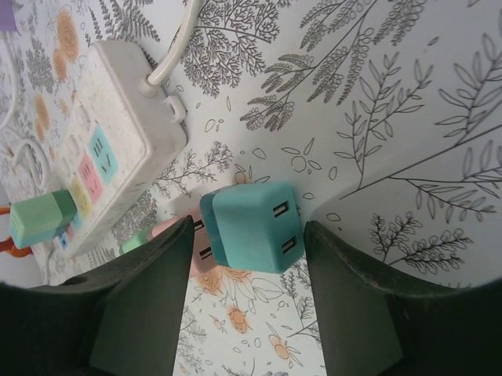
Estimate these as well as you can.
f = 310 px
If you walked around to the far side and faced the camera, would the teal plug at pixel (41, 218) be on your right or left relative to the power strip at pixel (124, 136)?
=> right
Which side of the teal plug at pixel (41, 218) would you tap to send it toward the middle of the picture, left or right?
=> left
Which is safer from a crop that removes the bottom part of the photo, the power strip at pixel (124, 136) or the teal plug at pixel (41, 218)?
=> the power strip
